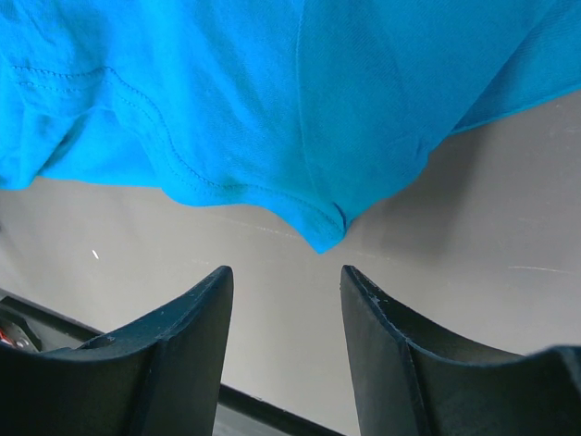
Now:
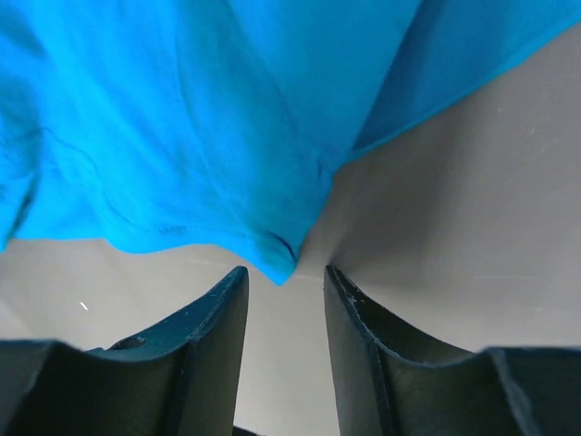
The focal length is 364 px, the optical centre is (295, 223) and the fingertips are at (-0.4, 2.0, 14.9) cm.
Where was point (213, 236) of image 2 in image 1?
[272, 199]
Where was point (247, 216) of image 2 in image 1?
[322, 182]
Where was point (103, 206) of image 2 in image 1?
[164, 155]
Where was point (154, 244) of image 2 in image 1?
[210, 199]
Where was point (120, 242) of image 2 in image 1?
[176, 193]
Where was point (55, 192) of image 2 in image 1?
[101, 134]
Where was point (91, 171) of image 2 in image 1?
[152, 118]
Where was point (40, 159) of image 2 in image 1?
[95, 99]
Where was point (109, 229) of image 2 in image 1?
[167, 178]
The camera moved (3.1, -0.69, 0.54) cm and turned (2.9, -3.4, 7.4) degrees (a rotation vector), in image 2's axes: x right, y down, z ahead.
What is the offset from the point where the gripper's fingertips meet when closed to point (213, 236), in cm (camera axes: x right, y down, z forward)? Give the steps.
In image 1: (272, 199)
Lens distortion: small
With the camera's turn undone = (272, 199) rotated by (-2.9, 3.4, -7.4) degrees = (292, 219)
Parallax in x = 292 - 213 = 79 px
Pixels from centre = 292 - 295 = -3 px
Depth = (focal length * move right - pixels from centre * move ahead) / parallax = (364 * 3.1 - (-3) * 0.54) / 79 = (1128.4 - (-1.62)) / 79 = 1130.02 / 79 = 14.3 cm
Right of the camera = (x - centre x) * depth / focal length = (213 - 295) * 14.3 / 364 = -3.2 cm
Down from the camera = (y - centre y) * depth / focal length = (236 - 223) * 14.3 / 364 = 0.5 cm
Offset = (right, down, depth) - fingertips = (-3.2, 0.5, 14.3) - (-0.4, 2.0, 14.9) = (-2.8, -1.5, -0.6) cm
Between the fingers? maybe
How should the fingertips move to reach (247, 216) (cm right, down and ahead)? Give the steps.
In image 1: (322, 182)
Lens distortion: small
With the camera's turn undone = (322, 182) rotated by (-2.9, 3.4, -7.4) degrees = (339, 196)
Parallax in x = 339 - 247 = 92 px
Pixels from centre = 339 - 295 = 44 px
Depth = (focal length * move right - pixels from centre * move ahead) / parallax = (364 * 3.1 - 44 * 0.54) / 92 = (1128.4 - 23.76) / 92 = 1104.64 / 92 = 12.0 cm
Right of the camera = (x - centre x) * depth / focal length = (247 - 295) * 12.0 / 364 = -1.6 cm
Down from the camera = (y - centre y) * depth / focal length = (216 - 223) * 12.0 / 364 = -0.2 cm
Offset = (right, down, depth) - fingertips = (-1.6, -0.2, 12.0) - (-0.4, 2.0, 14.9) = (-1.2, -2.2, -2.9) cm
Between the fingers? no
